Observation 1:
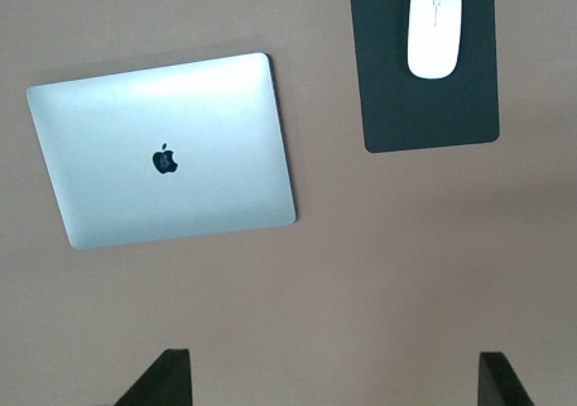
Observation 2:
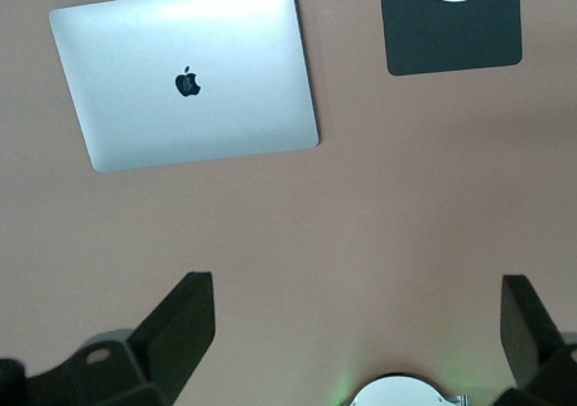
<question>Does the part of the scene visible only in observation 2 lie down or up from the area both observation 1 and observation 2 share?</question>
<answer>Down</answer>
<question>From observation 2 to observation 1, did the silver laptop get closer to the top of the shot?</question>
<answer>No</answer>
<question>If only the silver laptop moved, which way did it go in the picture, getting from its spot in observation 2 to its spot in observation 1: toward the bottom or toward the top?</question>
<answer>Toward the bottom</answer>
